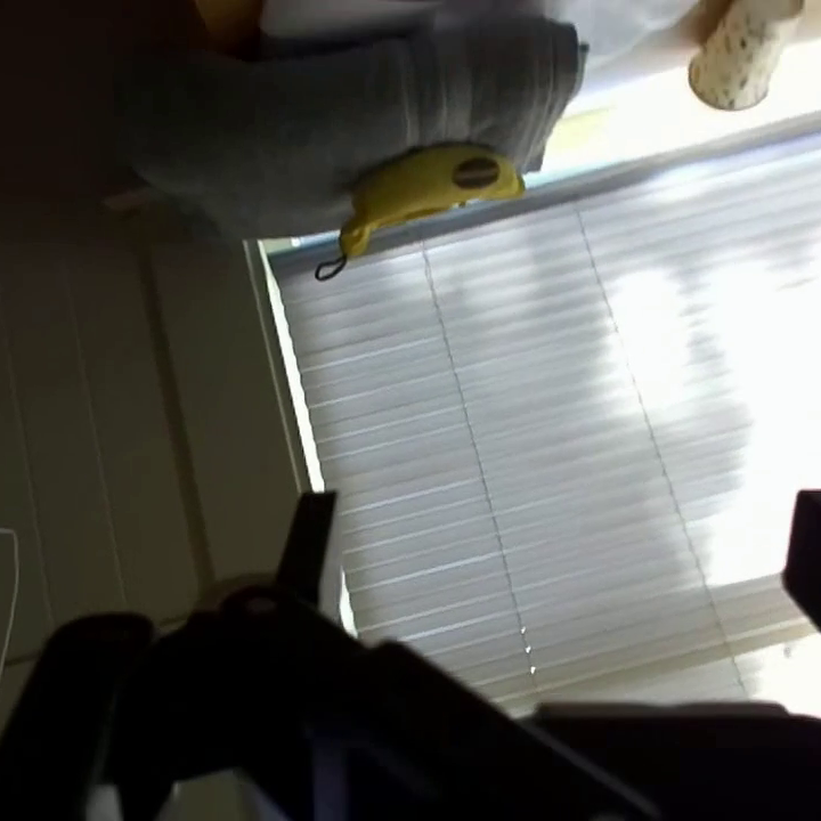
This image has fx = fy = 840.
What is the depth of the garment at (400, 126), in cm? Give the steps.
True span: about 38.8 cm
Edge pixels: (127, 156), (563, 109)
Apparent span = sqrt((563 - 127)^2 + (156 - 109)^2) = 439 px
Depth = focal length * true span / apparent span = 840 * 38.8 / 439 = 74.2 cm
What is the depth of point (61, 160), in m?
0.982
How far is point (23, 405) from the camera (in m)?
0.938
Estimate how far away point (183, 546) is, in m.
0.907
